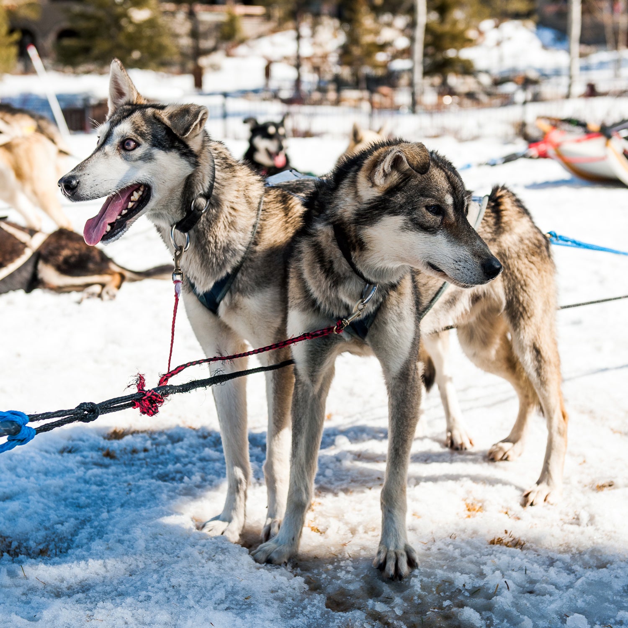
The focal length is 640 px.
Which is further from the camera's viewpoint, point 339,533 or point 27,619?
point 339,533

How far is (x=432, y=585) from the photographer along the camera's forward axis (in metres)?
2.59

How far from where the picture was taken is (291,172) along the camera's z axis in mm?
3740

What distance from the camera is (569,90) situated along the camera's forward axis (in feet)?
80.1

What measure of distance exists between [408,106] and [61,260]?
19380 mm

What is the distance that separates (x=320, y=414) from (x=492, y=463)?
1431mm

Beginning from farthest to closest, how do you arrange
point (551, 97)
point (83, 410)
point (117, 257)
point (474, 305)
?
point (551, 97) > point (117, 257) > point (474, 305) > point (83, 410)

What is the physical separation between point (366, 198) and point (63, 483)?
7.51ft

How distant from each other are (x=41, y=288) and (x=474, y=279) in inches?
233

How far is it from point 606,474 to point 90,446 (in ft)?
9.90

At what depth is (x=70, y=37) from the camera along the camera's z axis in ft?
135

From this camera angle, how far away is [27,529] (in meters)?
3.02

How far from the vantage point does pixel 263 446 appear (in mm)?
4059

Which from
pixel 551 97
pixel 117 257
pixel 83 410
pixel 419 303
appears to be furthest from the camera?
pixel 551 97

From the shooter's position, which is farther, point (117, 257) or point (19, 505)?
point (117, 257)

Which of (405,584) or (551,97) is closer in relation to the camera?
(405,584)

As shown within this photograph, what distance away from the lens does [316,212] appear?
2.71 meters

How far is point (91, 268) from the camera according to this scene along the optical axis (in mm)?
7059

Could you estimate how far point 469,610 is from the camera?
7.88ft

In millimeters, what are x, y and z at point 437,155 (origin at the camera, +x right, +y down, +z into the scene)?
(505, -649, 2625)

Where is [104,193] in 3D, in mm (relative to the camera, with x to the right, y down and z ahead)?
(-845, -486, 2590)

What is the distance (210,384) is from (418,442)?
5.99ft

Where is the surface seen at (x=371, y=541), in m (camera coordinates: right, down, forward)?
(0.26, 1.04, 2.94)
